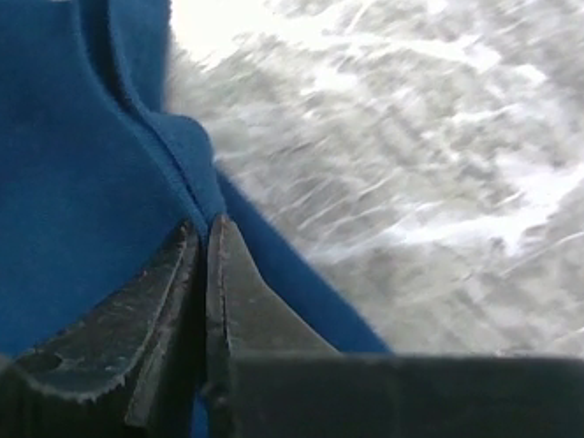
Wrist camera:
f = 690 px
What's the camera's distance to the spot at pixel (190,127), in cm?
19.2
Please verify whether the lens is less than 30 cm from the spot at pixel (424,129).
yes
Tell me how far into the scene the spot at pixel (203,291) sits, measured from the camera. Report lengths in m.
0.109
